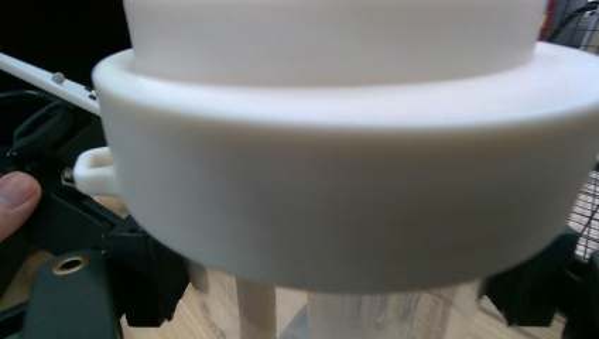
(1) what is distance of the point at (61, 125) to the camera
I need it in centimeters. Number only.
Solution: 16.7
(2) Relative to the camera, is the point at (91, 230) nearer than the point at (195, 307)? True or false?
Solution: true
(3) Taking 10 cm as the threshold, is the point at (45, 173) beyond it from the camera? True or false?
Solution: true
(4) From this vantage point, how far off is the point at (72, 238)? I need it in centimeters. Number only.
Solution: 17.2
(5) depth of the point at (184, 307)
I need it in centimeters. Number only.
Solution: 20.6
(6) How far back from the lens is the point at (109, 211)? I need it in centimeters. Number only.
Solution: 18.7
